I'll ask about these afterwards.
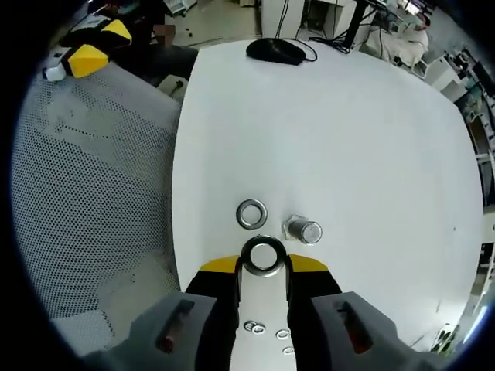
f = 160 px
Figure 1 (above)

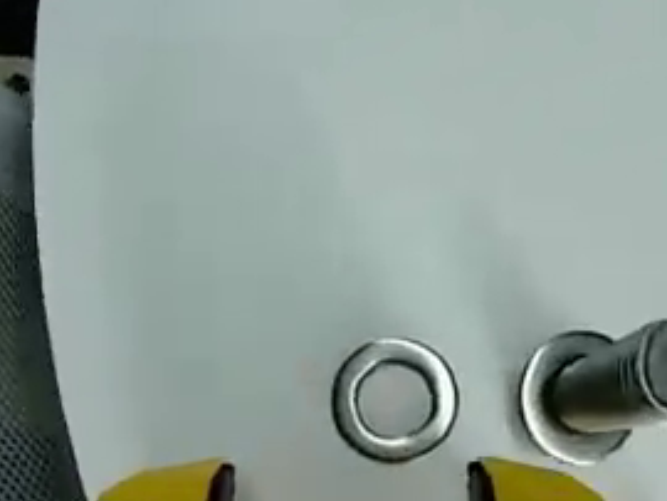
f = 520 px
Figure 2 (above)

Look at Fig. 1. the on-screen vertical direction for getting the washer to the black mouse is up
